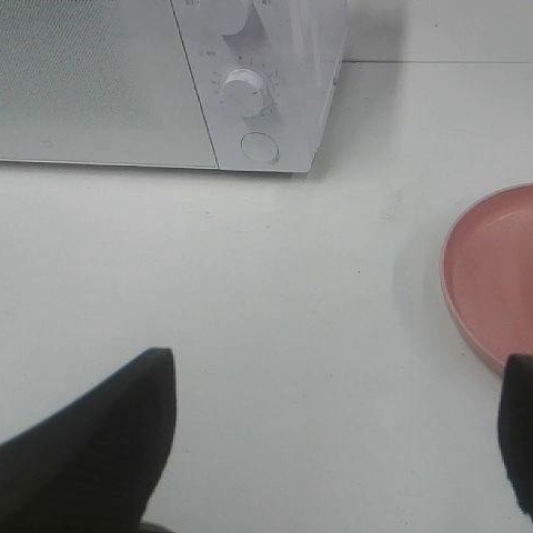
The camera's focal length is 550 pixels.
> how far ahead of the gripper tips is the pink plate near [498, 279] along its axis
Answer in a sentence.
The approach depth from the fingertips to the pink plate near [498, 279] is about 11.8 inches.
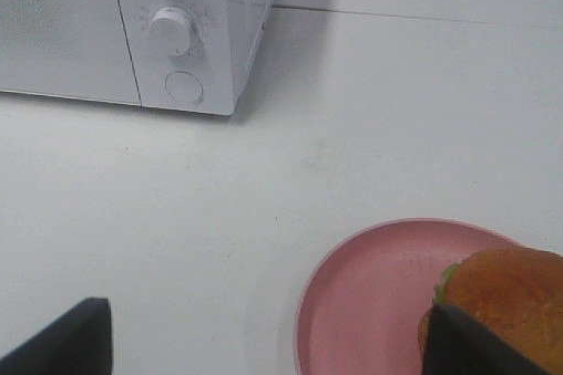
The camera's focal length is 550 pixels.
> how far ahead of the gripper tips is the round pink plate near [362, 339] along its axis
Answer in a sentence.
The approach depth from the fingertips to the round pink plate near [362, 339] is about 8.6 inches.
